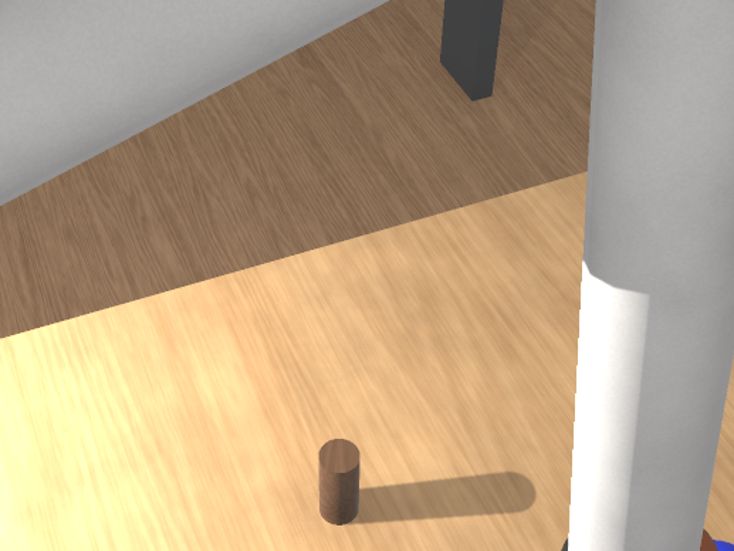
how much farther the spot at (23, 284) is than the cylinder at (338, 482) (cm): 124
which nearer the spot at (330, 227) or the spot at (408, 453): spot at (408, 453)
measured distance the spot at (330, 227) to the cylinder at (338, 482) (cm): 137
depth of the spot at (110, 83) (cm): 21
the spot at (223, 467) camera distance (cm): 74
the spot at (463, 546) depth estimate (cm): 71
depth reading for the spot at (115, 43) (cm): 20
